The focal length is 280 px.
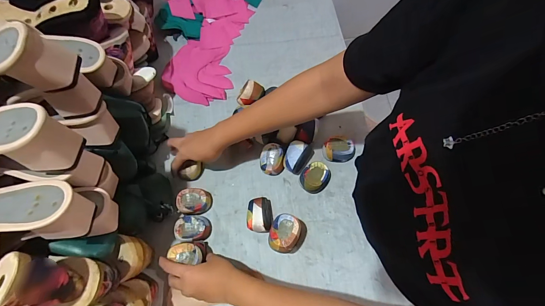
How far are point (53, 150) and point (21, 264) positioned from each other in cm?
11.2

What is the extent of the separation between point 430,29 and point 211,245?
0.490 metres

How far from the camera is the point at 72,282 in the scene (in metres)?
0.322

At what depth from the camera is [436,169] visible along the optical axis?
233 mm

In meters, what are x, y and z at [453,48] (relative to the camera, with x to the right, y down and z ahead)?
(0.141, -0.081, 0.216)

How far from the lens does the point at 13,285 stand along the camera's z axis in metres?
0.258

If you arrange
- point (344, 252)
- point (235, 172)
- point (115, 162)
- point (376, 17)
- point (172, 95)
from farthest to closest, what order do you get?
point (376, 17) → point (172, 95) → point (235, 172) → point (344, 252) → point (115, 162)

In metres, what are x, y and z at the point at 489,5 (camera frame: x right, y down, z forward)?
(0.150, -0.102, 0.191)

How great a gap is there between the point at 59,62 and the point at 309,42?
51.7 centimetres

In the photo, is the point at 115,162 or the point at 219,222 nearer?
the point at 115,162

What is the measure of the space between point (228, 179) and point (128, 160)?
7.53 inches

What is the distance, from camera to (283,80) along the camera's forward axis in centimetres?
65.6

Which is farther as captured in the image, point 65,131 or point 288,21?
point 288,21

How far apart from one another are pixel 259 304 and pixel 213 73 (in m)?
0.494

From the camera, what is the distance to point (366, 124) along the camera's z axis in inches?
23.78

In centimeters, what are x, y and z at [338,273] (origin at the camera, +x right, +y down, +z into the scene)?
(11.9, 21.8, 50.8)

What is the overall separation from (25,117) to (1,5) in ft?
1.132

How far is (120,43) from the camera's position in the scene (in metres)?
0.495

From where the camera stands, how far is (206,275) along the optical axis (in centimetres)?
42.9

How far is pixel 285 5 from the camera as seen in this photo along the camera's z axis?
0.726 meters

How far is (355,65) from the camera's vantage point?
321mm

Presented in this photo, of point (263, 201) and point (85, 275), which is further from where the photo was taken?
point (263, 201)

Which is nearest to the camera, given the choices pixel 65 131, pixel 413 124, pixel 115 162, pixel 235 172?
pixel 413 124
